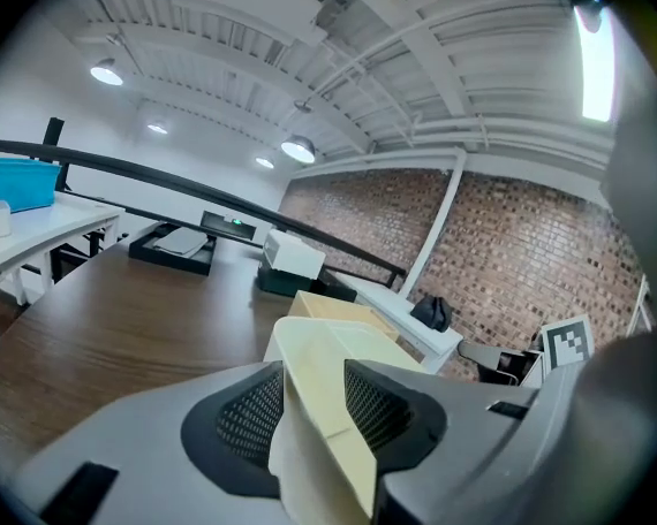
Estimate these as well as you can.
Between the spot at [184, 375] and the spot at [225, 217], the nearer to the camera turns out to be the spot at [184, 375].
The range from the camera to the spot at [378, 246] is 2.57 metres.
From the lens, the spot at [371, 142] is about 3.03 metres away.
